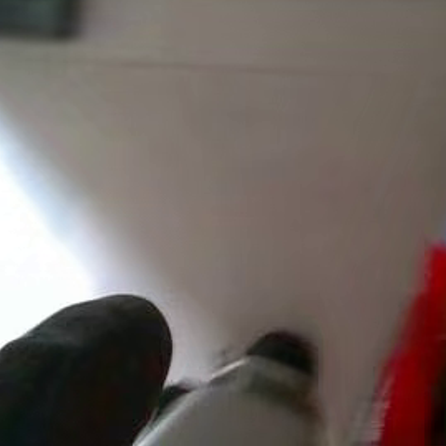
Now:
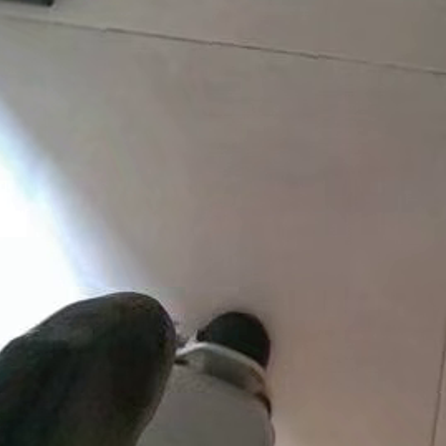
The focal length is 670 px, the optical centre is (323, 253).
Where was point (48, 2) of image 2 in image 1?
[71, 37]
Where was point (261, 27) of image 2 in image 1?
[282, 51]
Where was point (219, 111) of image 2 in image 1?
[247, 135]
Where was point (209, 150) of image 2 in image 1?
[240, 173]
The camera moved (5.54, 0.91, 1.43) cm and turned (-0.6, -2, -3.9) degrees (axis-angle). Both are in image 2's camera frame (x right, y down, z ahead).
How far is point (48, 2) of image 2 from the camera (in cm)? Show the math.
In image 1: (71, 37)
Lens distortion: small
Without the rotation = (71, 37) rotated by (0.6, 2, 3.9) degrees = (112, 16)
Parallax in x = 112 - 48 = 64 px
Pixels from centre = 112 - 323 = -211 px
Depth = (focal length · move right - pixels from centre · move ahead) / parallax = (670 · 5.54 - (-211) · 1.43) / 64 = (3711.8 - (-301.73)) / 64 = 4013.53 / 64 = 62.7 cm
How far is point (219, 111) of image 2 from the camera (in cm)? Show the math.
In image 1: (247, 135)
Lens distortion: small
Without the rotation = (247, 135) rotated by (0.6, 2, 3.9) degrees = (279, 124)
Parallax in x = 279 - 219 = 60 px
Pixels from centre = 279 - 323 = -44 px
Depth = (focal length · move right - pixels from centre · move ahead) / parallax = (670 · 5.54 - (-44) · 1.43) / 60 = (3711.8 - (-62.92)) / 60 = 3774.72 / 60 = 62.9 cm
